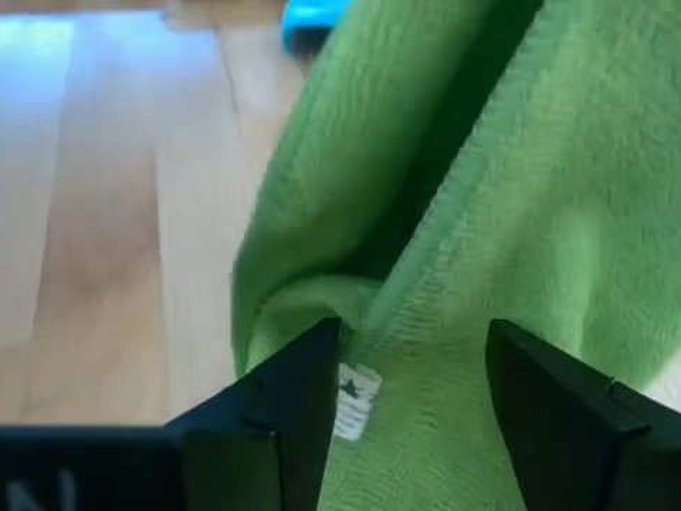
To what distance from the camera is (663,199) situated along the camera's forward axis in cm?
9.2

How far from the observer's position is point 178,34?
0.33 m

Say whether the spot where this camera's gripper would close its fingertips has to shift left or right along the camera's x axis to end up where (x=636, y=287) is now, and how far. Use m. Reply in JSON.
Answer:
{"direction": "right", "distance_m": 0.050}

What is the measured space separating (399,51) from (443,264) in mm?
41

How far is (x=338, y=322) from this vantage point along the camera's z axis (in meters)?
0.10

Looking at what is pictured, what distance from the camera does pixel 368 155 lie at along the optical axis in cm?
9.8

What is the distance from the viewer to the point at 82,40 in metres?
0.32

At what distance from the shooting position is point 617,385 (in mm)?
67

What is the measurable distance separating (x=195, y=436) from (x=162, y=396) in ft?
0.49

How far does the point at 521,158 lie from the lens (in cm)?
8.6

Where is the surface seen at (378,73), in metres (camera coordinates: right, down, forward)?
(0.007, -0.035, 0.087)

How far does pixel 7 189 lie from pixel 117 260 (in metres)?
0.07

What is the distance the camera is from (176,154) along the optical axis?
0.25 m

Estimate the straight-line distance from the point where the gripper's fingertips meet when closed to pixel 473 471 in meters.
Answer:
0.04

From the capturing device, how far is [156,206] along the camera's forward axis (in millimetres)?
228

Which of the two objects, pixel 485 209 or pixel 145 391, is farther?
pixel 145 391

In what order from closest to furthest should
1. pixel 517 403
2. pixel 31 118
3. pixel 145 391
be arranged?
pixel 517 403, pixel 145 391, pixel 31 118

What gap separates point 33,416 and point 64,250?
0.07m

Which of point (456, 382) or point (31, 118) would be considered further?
point (31, 118)

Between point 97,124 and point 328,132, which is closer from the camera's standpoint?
point 328,132

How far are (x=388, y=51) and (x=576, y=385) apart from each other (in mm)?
66

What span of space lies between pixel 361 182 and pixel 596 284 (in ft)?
0.20

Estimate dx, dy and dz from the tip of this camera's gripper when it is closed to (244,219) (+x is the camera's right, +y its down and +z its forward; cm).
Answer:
(-6.4, -3.8, 11.8)

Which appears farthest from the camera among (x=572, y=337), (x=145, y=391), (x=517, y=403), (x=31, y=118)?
(x=31, y=118)

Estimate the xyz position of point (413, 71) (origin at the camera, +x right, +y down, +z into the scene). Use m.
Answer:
(0.014, -0.036, 0.088)

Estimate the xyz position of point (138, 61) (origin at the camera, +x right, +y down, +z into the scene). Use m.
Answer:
(-0.130, -0.125, 0.305)

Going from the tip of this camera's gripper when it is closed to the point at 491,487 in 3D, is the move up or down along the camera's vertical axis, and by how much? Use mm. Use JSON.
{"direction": "down", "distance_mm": 38}
